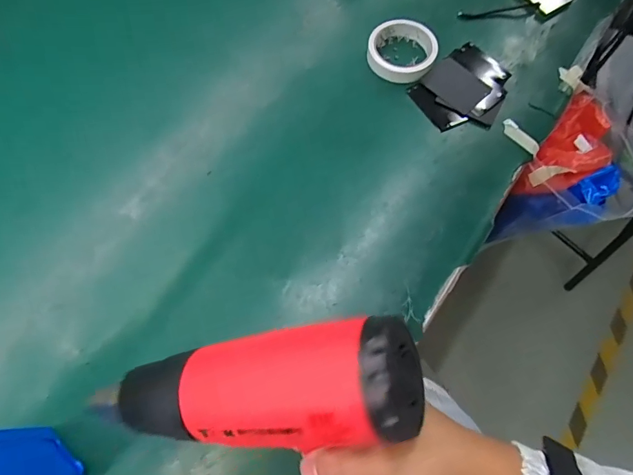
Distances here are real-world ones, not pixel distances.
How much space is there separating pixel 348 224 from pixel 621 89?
55.2 centimetres

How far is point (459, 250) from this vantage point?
1.584 feet

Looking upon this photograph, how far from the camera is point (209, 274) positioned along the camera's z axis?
1.595 ft

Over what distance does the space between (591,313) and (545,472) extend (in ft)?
3.268

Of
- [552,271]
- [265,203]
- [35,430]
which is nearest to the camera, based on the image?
[35,430]

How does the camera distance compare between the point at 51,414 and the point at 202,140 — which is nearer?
the point at 51,414

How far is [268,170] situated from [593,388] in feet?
3.366

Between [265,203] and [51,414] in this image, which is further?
[265,203]

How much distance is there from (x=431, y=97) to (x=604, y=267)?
0.815 meters

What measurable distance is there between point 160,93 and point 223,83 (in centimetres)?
8.6

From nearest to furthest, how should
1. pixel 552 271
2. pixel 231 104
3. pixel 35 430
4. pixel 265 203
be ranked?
1. pixel 35 430
2. pixel 265 203
3. pixel 231 104
4. pixel 552 271

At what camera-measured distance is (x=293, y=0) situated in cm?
62.3

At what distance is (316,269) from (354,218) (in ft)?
0.244

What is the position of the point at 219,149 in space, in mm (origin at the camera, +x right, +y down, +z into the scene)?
(-123, -112, 540)

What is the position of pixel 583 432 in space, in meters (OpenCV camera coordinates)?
(0.633, 0.462, 1.005)

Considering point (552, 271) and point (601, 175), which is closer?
point (601, 175)

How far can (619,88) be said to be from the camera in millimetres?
696

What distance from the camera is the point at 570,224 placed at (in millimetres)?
593

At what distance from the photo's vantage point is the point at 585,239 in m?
1.109

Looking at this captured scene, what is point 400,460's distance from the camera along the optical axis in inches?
9.97

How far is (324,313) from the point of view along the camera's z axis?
0.470 metres

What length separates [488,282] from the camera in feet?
3.835

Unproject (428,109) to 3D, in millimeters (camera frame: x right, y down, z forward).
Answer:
(145, -166, 549)
